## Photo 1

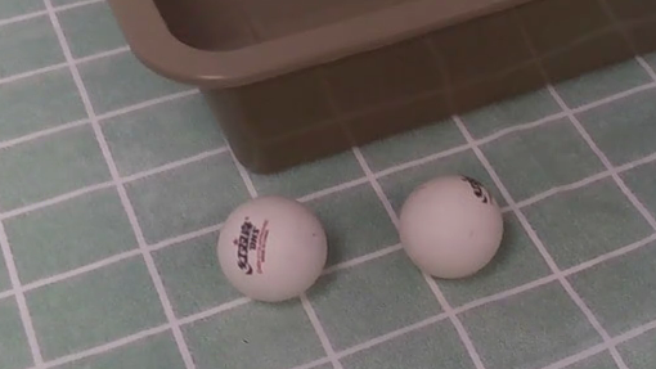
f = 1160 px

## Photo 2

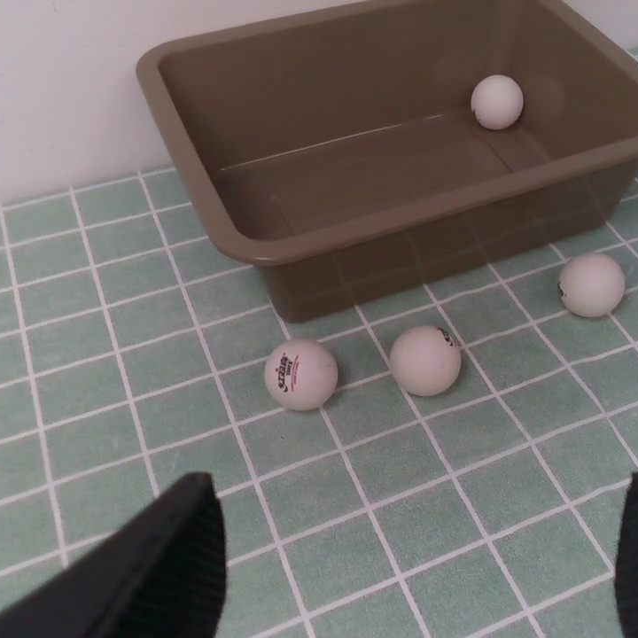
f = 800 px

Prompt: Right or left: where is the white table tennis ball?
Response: Right.

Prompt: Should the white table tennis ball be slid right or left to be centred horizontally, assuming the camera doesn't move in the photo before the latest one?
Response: Left.

